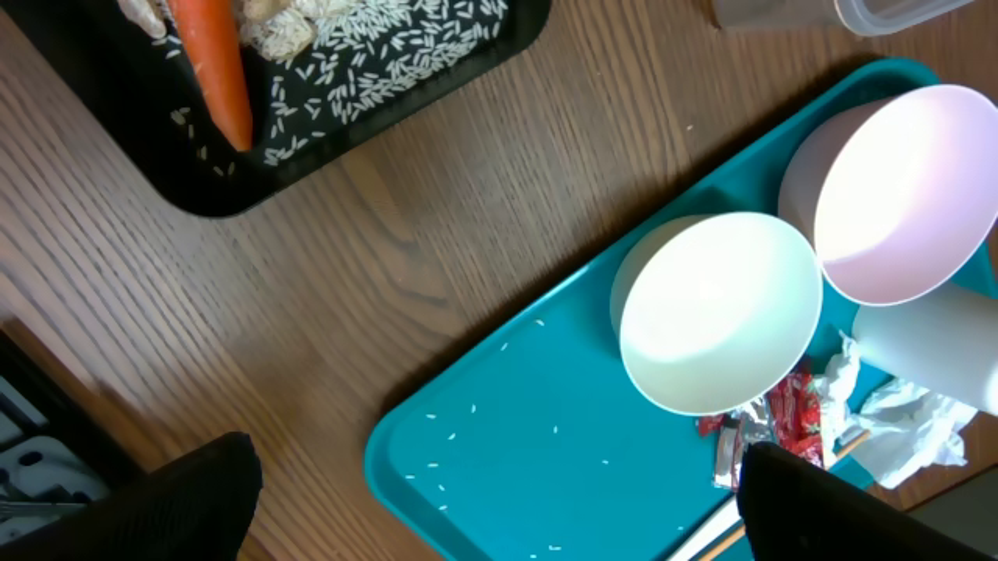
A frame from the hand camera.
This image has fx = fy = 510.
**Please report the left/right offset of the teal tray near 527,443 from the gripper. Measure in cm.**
right 1.8 cm

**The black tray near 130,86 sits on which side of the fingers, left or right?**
left

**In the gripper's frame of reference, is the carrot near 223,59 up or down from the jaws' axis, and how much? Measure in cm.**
up 6.3 cm

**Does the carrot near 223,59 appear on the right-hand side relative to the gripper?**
no

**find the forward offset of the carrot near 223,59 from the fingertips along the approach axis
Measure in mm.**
~159 mm

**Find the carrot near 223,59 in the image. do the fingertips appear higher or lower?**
lower

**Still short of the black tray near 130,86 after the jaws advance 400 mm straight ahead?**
no

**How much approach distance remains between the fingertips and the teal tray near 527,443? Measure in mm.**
~180 mm

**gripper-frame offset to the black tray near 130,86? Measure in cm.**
left 16.3 cm, up 5.2 cm and forward 16.5 cm

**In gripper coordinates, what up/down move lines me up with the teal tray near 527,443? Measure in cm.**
down 16.9 cm

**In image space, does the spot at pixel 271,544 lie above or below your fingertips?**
below

